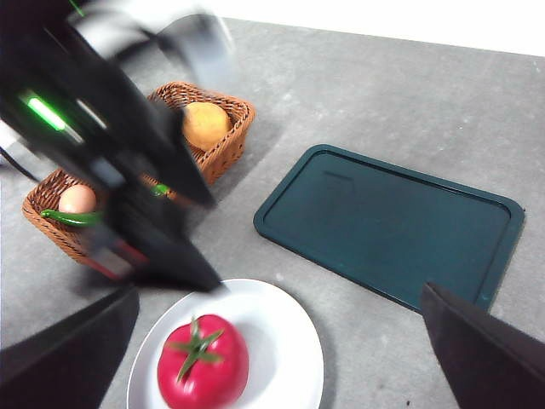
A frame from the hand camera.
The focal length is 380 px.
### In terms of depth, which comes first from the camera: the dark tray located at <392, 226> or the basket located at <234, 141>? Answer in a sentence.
I'd say the dark tray.

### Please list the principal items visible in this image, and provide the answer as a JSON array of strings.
["black robotic arm", "woven basket", "red tomato", "white plate", "dark green tray", "egg", "green pepper", "round yellowish-brown item"]

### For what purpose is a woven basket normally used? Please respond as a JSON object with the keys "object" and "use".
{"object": "woven basket", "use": "holding or carrying items"}

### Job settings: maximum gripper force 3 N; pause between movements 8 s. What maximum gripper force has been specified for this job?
The maximum gripper force specified is 3 N.

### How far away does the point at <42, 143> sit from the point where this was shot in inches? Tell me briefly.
About 8.1 inches from the camera.

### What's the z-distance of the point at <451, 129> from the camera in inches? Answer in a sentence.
The depth is 19.7 inches.

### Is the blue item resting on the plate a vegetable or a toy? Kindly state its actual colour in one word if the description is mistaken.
Red

